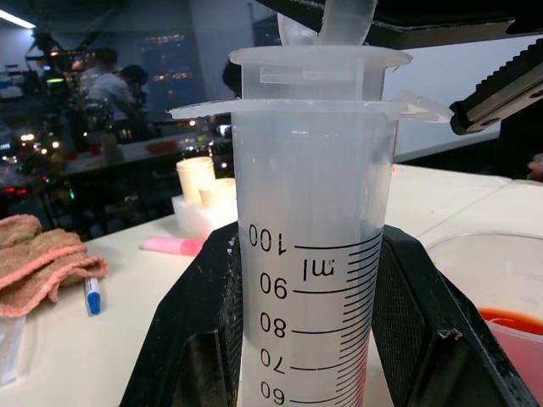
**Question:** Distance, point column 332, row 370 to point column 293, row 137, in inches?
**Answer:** around 2.2 inches

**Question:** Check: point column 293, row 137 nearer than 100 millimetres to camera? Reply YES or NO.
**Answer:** YES

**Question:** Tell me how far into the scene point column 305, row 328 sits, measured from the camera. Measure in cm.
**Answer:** around 7.5 centimetres

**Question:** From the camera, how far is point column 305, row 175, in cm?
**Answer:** around 6.7 centimetres

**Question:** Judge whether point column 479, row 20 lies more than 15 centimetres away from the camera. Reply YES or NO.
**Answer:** NO

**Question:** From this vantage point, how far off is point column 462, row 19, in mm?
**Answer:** around 65 millimetres

